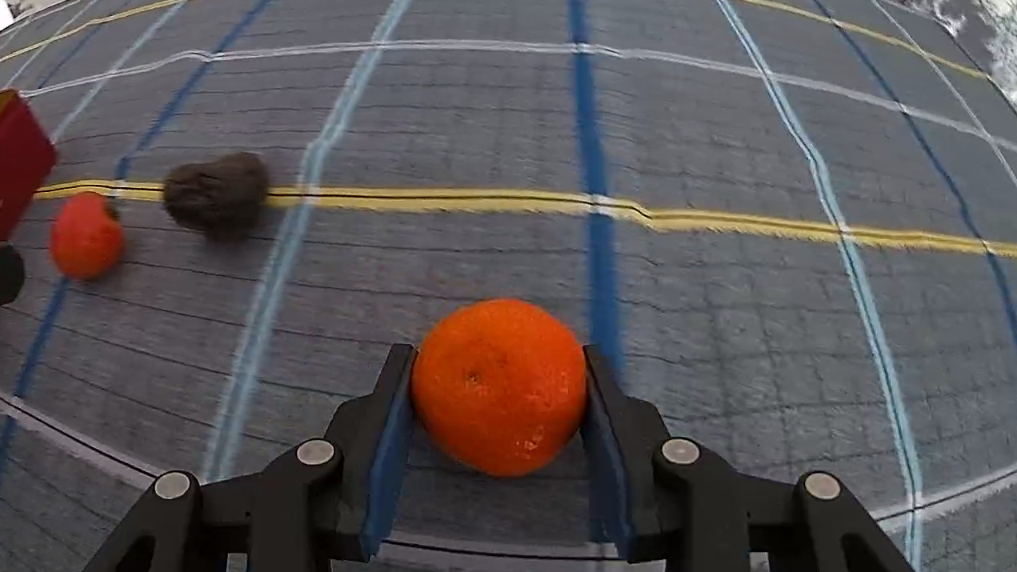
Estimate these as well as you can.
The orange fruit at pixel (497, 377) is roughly 3.7 centimeters across.
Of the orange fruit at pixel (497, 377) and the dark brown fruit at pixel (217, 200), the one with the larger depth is the dark brown fruit.
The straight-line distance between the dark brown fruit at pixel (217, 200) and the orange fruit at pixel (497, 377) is 10.6 centimeters.
